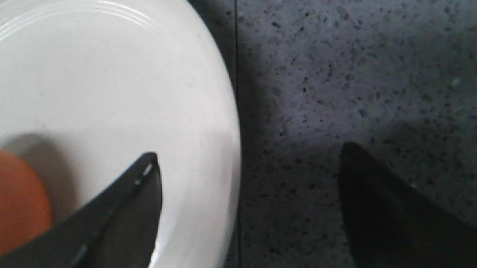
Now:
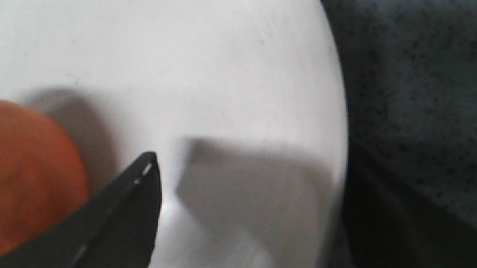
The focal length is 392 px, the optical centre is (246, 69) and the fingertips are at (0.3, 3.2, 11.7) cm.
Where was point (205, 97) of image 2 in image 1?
[146, 132]
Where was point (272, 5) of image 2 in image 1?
[194, 56]
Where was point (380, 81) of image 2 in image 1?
[281, 110]
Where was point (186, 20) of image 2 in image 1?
[131, 71]
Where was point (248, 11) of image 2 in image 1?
[178, 62]
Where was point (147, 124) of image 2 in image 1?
[100, 158]
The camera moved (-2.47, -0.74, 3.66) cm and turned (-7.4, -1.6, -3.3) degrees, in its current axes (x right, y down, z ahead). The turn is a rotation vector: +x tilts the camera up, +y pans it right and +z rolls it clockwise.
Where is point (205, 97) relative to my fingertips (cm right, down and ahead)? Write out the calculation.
In image 1: (146, 132)
Lens distortion: small
Corrected for the turn = (146, 132) rotated by (7.4, 1.6, 3.3) degrees = (157, 75)
Shift in x = 157 - 205 = -48 px
Pixels from centre = 157 - 246 = -89 px
Depth = (focal length · move right - pixels from centre · move ahead) / shift = (392 · (-2.47) - (-89) · 3.66) / (-48) = (-968.24 - (-325.74)) / (-48) = -642.5 / (-48) = 13.4 cm
Right of the camera = (x - centre x) · depth / focal length = (205 - 246) · 13.4 / 392 = -1.4 cm
Down from the camera = (y - centre y) · depth / focal length = (97 - 69) · 13.4 / 392 = 1.0 cm
Offset = (right, down, depth) - fingertips = (-1.4, 1.0, 13.4) - (0.3, 3.2, 11.7) = (-1.7, -2.2, 1.7) cm
Between the fingers? no
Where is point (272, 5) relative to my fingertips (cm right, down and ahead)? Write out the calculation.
In image 1: (194, 56)
Lens distortion: small
Corrected for the turn = (194, 56) rotated by (7.4, 1.6, 3.3) degrees = (207, 2)
Shift in x = 207 - 272 = -65 px
Pixels from centre = 207 - 246 = -39 px
Depth = (focal length · move right - pixels from centre · move ahead) / shift = (392 · (-2.47) - (-39) · 3.66) / (-65) = (-968.24 - (-142.74)) / (-65) = -825.5 / (-65) = 12.7 cm
Right of the camera = (x - centre x) · depth / focal length = (272 - 246) · 12.7 / 392 = 0.8 cm
Down from the camera = (y - centre y) · depth / focal length = (5 - 69) · 12.7 / 392 = -2.1 cm
Offset = (right, down, depth) - fingertips = (0.8, -2.1, 12.7) - (0.3, 3.2, 11.7) = (0.5, -5.3, 1.0) cm
Between the fingers? no
